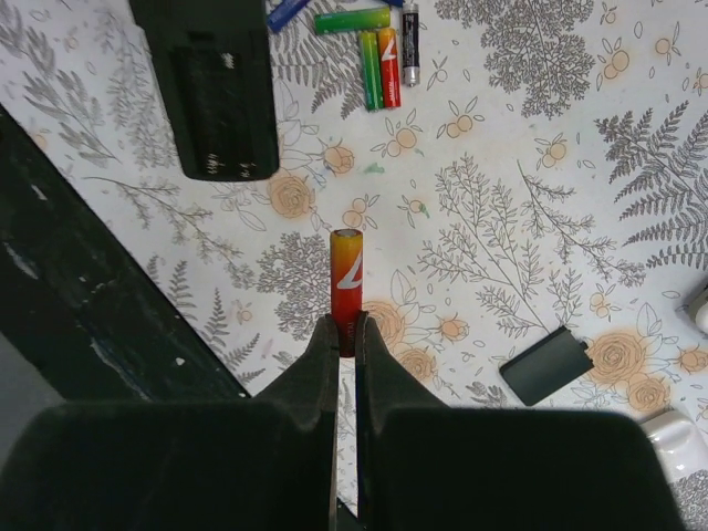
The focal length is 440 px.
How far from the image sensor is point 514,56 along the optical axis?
255 millimetres

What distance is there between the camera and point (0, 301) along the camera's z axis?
31.2cm

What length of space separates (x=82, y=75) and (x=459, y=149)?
9.39 inches

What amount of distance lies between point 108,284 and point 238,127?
0.215 metres

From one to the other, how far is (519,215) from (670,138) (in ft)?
0.329

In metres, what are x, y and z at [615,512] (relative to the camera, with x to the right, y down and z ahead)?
(0.018, 0.017, 0.030)

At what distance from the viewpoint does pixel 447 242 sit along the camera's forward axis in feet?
0.943

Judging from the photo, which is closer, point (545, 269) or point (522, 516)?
point (522, 516)

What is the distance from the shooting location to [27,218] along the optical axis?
295 mm

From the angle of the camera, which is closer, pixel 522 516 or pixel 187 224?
pixel 522 516

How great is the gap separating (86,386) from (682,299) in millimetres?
434

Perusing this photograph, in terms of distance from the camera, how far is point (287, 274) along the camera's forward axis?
0.298 m

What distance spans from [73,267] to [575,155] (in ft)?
1.132

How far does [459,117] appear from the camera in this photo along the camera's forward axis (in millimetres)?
265

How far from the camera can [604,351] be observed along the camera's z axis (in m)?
0.305

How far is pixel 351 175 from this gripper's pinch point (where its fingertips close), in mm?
151

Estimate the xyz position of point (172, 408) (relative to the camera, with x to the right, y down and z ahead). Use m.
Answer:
(-0.015, 0.011, 0.035)

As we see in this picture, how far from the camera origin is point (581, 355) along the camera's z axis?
30.1 centimetres

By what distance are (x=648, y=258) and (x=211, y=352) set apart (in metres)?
0.310

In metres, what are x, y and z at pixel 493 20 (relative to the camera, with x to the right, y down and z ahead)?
(0.081, -0.145, 0.250)

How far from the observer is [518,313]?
11.79 inches

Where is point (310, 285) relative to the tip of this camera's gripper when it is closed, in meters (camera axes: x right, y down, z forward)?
(-0.029, -0.008, 0.150)

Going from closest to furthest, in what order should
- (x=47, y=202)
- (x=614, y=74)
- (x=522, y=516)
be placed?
(x=522, y=516)
(x=614, y=74)
(x=47, y=202)

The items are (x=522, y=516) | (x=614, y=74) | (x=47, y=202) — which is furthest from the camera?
(x=47, y=202)

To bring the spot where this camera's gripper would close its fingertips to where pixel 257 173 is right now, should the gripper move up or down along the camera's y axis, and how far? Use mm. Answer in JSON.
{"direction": "up", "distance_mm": 55}

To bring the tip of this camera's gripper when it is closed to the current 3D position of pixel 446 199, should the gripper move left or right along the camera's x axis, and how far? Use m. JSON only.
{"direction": "right", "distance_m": 0.060}
